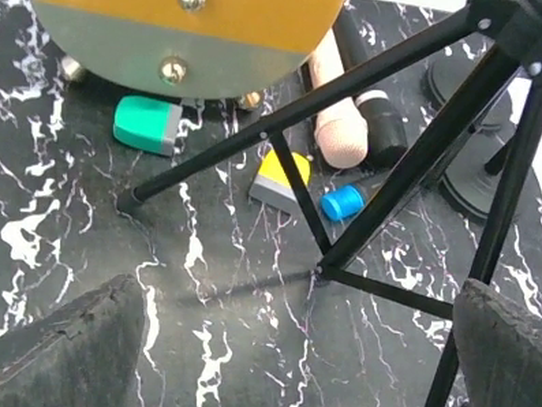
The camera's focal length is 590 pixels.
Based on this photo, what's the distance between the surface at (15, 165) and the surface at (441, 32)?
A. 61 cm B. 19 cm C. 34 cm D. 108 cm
C. 34 cm

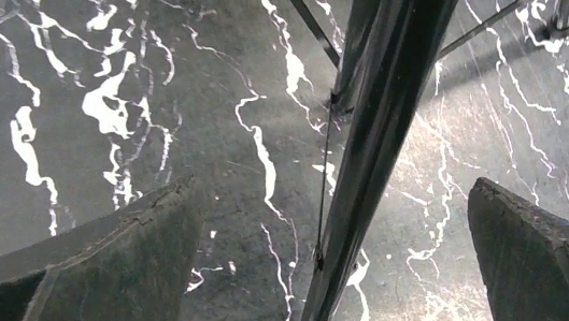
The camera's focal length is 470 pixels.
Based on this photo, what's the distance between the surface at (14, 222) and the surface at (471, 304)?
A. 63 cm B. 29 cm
B. 29 cm

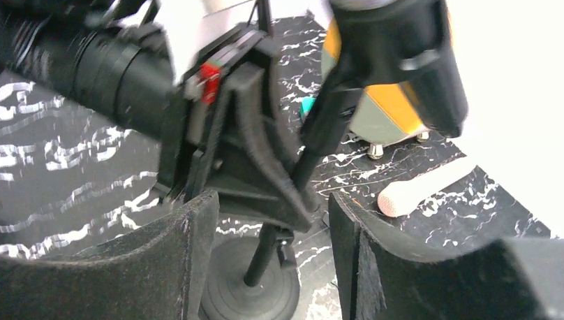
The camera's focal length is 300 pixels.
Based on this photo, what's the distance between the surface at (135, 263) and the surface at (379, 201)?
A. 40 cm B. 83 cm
A. 40 cm

